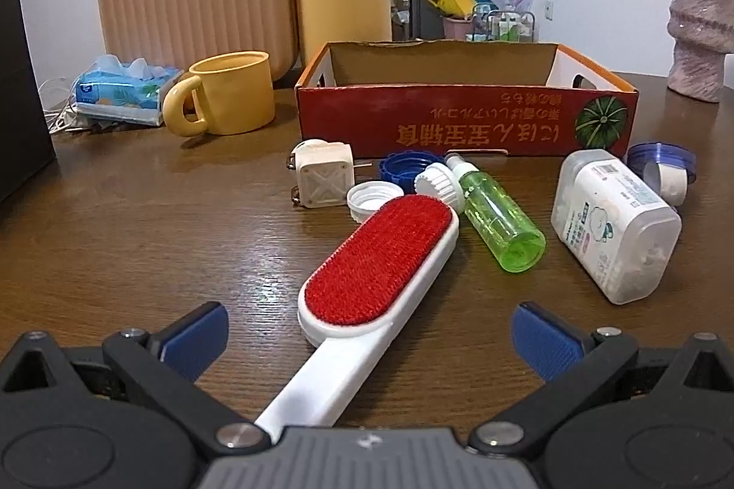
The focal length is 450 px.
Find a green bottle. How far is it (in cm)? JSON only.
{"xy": [517, 243], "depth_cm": 25.6}
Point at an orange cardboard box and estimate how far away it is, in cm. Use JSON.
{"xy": [427, 95], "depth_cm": 37.8}
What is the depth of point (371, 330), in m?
0.203
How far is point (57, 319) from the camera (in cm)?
23.5
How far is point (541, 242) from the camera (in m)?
0.260
